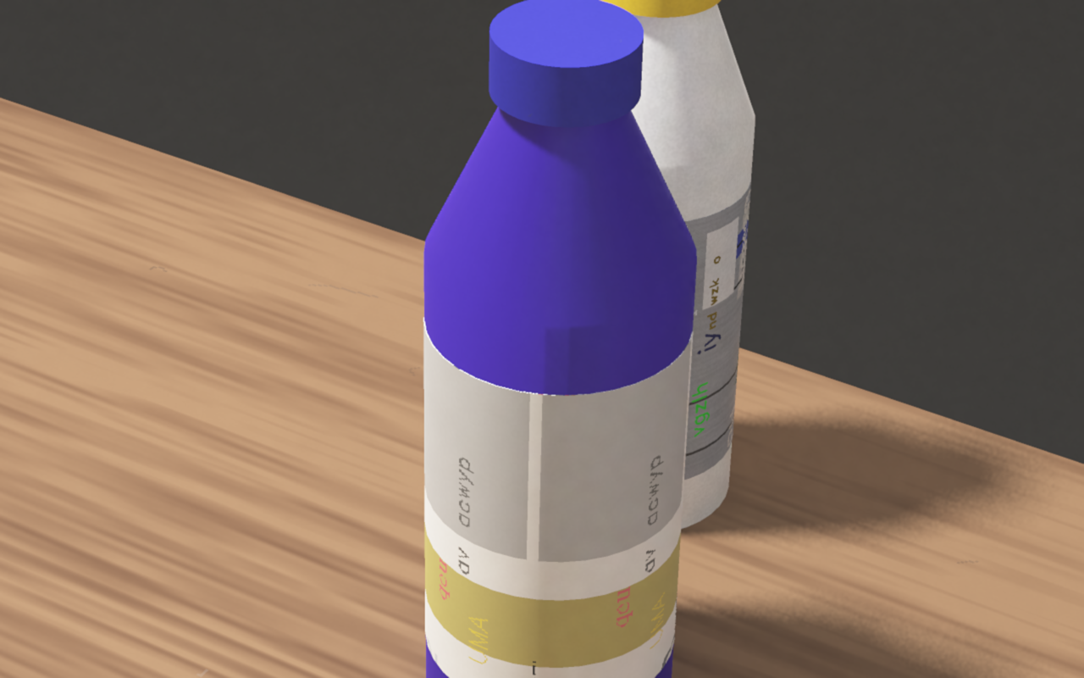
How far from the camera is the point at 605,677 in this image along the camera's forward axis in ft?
1.918

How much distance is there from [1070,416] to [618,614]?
157.6cm

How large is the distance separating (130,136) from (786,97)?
604mm

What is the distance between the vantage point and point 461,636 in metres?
0.585

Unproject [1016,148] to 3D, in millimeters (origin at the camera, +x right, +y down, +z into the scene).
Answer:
(429, -172, 2451)

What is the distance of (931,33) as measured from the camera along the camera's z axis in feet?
8.649

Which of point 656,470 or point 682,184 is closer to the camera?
point 656,470

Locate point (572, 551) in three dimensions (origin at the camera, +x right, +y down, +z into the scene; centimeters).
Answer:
(0.6, 4.4, 56.3)

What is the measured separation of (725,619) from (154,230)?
229 mm

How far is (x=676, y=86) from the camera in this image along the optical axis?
23.71 inches

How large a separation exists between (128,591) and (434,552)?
0.314 feet

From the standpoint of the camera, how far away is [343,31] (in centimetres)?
261.4

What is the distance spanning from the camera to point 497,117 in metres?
0.535

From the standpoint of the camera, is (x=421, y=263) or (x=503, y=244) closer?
(x=503, y=244)

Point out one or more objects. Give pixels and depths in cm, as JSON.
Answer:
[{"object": "bottle", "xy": [556, 368], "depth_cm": 53.7}]

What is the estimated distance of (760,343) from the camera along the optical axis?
7.148 ft

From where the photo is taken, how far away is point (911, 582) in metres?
0.650
